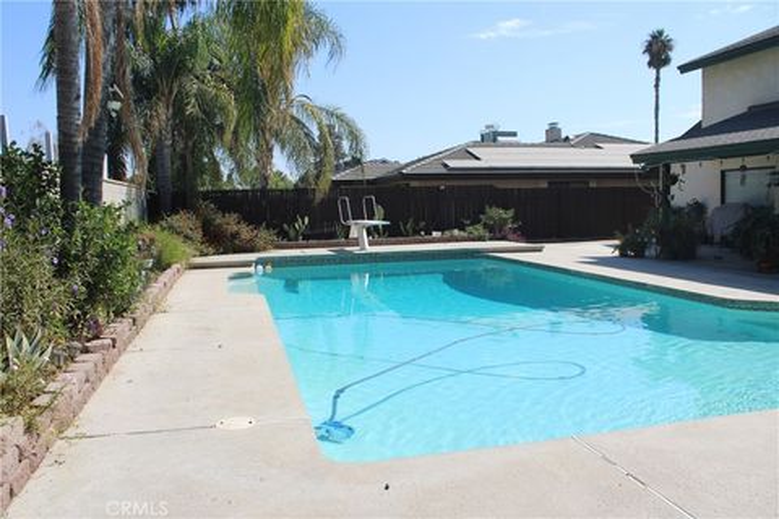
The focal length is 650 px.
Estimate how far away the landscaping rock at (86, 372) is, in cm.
464.1
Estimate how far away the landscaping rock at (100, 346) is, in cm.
527.0
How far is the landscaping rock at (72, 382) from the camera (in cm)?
430.9
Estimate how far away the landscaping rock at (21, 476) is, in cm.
312.7
